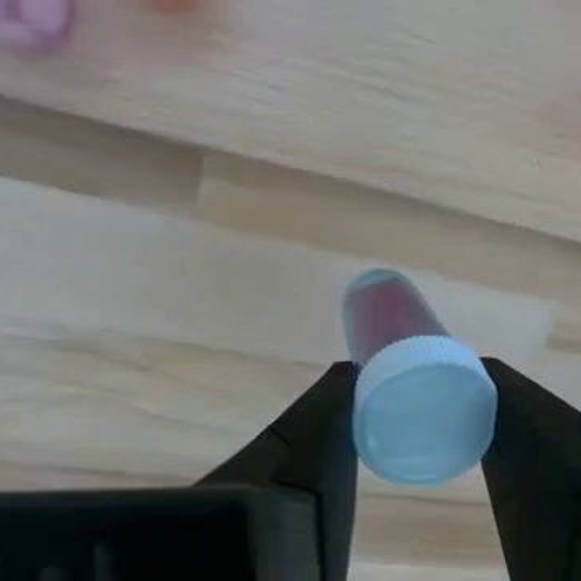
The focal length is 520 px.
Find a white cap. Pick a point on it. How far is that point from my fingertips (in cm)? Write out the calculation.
Where the fingertips would meet: at (412, 387), depth: about 11.0 cm
White cap: at (425, 388), depth: about 8.3 cm
Forward = object depth - fingertip depth = 8.3 - 11.0 = -2.7 cm
Right of the fingertips: about 0.0 cm
Down from the fingertips: about -0.4 cm
Total distance = sqrt(forward^2 + right^2 + down^2) = sqrt((-2.7)^2 + 0.0^2 + (-0.4)^2) = 2.7 cm
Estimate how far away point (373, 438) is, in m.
0.08
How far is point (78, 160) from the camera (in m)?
0.17
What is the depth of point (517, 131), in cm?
14.8
